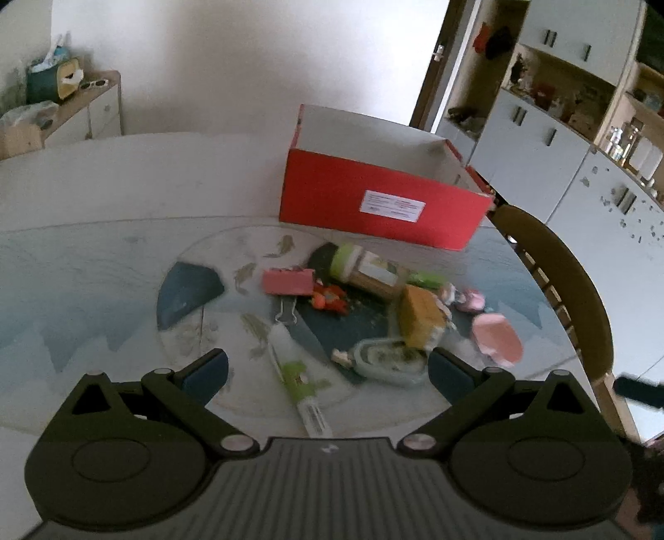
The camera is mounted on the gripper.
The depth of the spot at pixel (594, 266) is 132.9 centimeters.
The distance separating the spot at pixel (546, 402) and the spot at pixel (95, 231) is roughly 45.0 centimeters.
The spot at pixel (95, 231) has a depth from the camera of 31.6 centimeters.
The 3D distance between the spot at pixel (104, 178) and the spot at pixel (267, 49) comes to 86.3 centimeters.
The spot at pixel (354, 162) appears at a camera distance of 32.7 centimeters.
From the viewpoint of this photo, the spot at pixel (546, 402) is 6.1 centimeters away.
